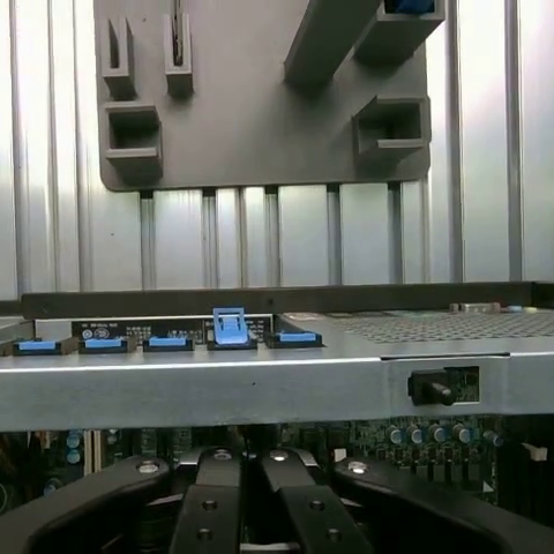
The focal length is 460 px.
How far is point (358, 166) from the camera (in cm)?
28.6
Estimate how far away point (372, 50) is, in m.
0.274
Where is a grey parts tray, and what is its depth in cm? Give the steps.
Pixel: (231, 89)
Endpoints: (98, 95), (426, 95)
Size in the image = 426 − 98 = 328 px
Real size ≈ 19.1 cm
Depth = focal length × real size / size in the image = 460 × 19.1 / 328 = 26.8 cm
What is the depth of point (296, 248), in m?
0.289
